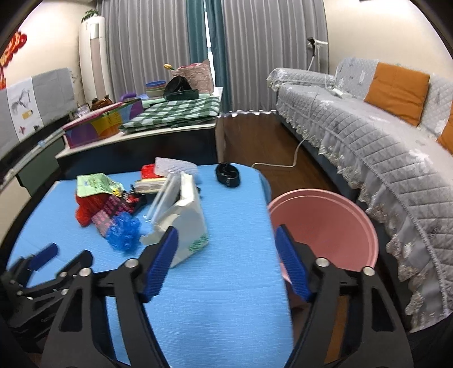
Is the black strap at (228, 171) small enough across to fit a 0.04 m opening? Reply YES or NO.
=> NO
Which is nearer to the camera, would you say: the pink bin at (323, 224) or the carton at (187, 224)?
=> The carton is nearer.
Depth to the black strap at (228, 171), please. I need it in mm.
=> Approximately 369 mm.
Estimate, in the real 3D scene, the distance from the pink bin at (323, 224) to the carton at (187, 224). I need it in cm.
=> They're about 35.5 cm apart.
